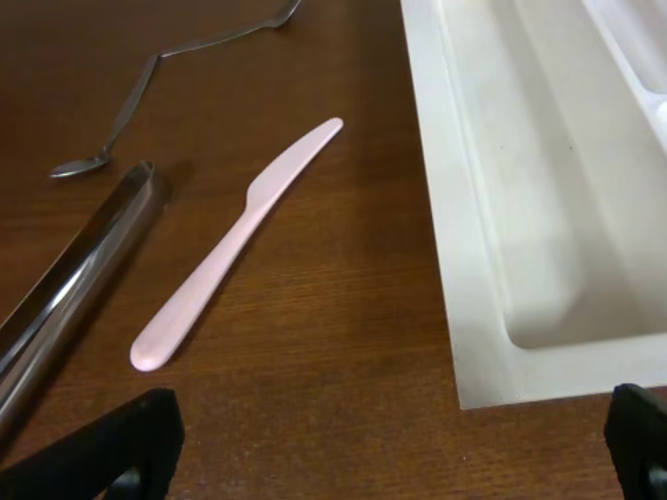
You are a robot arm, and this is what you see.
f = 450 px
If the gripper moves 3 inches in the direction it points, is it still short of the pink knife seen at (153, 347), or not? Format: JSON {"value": true}
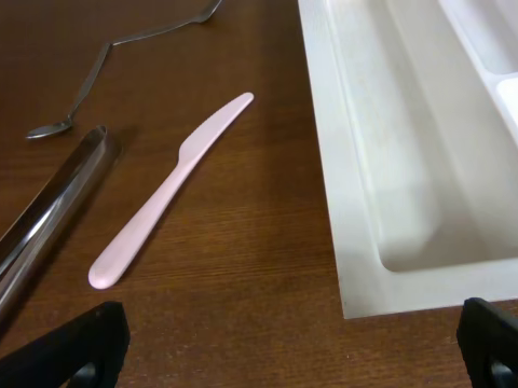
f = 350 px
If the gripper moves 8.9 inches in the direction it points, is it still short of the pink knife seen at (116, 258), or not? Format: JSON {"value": false}
